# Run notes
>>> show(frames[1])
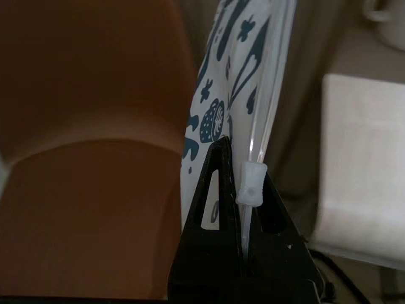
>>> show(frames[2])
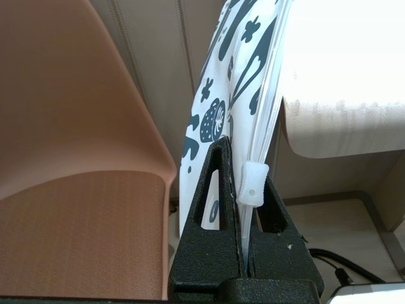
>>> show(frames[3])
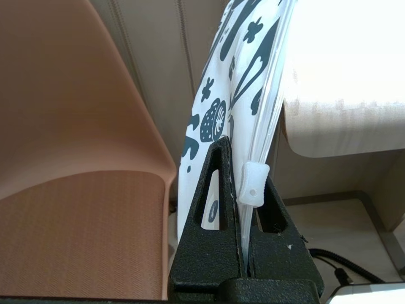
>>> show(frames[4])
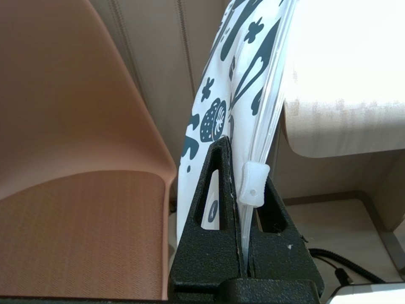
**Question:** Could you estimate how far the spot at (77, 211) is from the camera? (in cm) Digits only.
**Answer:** 58.0

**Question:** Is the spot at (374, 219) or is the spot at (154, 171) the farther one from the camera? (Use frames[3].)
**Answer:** spot at (374, 219)

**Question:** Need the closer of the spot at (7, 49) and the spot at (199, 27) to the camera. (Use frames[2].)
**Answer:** spot at (7, 49)

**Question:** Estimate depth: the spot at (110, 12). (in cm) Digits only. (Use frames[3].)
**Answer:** 56.2

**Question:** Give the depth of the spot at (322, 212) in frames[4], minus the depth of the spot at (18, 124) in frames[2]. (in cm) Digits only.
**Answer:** 67.7

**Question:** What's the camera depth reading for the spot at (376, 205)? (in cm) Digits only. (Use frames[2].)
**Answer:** 123.7

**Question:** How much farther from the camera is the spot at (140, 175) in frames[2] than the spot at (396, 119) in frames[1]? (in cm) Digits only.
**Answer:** 32.6

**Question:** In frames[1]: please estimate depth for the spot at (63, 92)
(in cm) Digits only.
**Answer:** 63.4

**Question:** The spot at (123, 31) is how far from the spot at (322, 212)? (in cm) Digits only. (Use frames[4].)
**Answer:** 114.6

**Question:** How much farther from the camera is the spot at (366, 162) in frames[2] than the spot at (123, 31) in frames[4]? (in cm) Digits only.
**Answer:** 47.9

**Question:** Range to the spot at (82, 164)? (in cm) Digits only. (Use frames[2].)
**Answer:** 70.7

